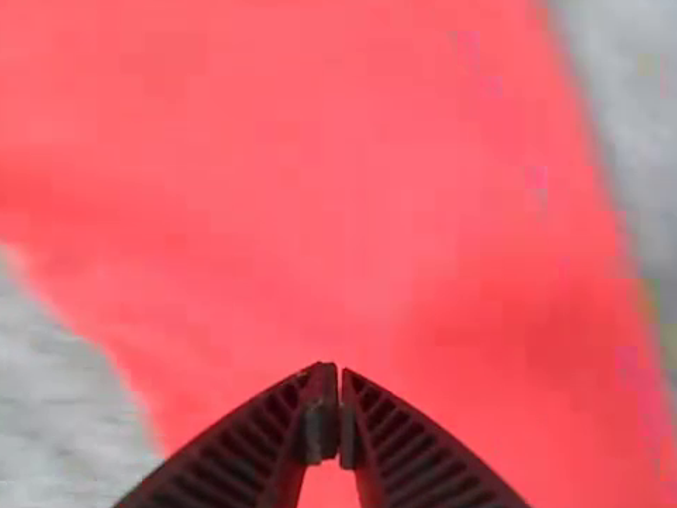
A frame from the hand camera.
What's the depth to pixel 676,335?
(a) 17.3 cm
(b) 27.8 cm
a
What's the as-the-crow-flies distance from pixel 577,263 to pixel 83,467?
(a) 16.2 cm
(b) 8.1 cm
a
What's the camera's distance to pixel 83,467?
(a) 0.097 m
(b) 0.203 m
b
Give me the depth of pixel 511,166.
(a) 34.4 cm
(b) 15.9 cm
b
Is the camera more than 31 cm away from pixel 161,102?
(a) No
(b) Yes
a
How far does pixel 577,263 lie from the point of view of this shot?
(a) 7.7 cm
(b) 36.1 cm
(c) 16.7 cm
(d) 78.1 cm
c
